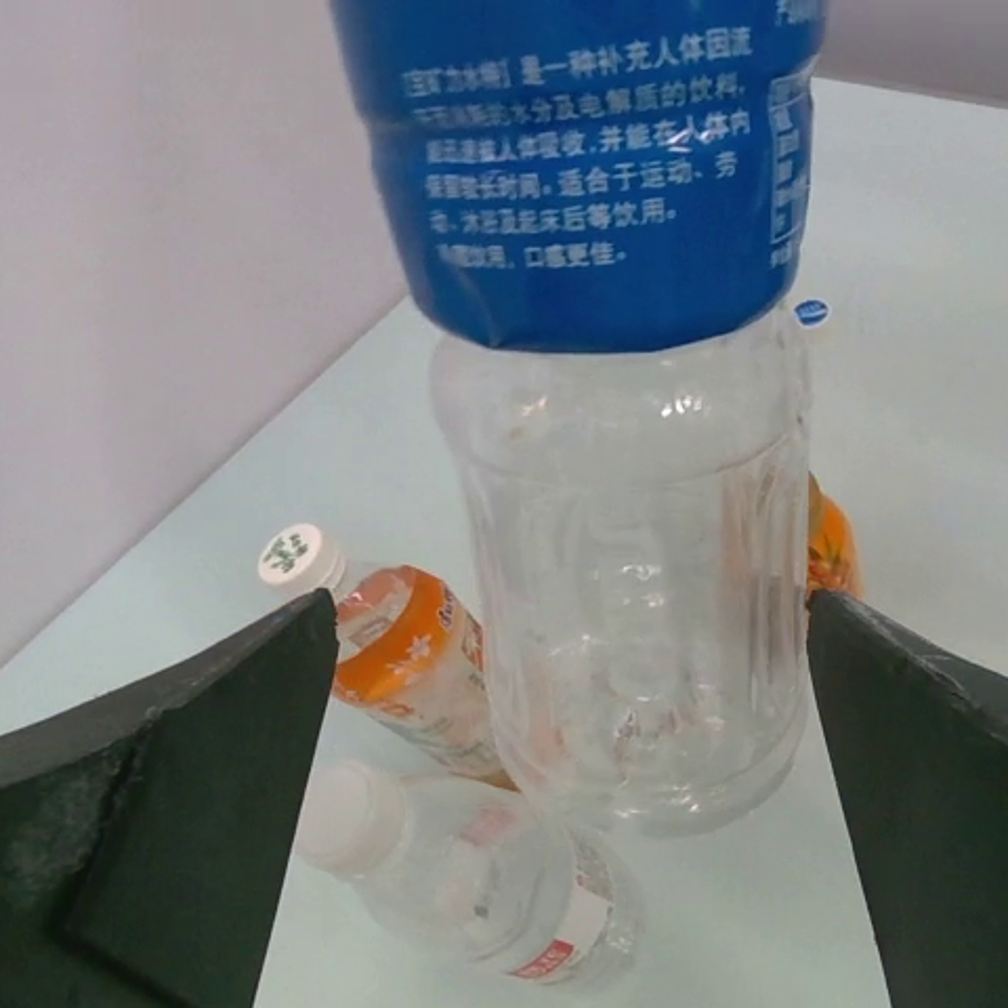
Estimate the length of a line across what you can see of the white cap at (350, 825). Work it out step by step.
True size ≈ 3.1 cm
Edges: (336, 875), (367, 768)
Apparent size = √((367 - 336)² + (875 - 768)²) = 111 px
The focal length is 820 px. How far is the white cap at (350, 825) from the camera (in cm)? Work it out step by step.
Depth = focal length × true size / apparent size = 820 × 3.1 / 111 = 22.9 cm
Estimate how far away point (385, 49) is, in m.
0.083
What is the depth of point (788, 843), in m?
0.400
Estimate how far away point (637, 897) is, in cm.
39.3
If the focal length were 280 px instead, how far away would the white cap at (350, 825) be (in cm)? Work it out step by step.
Depth = focal length × true size / apparent size = 280 × 3.1 / 111 = 7.8 cm
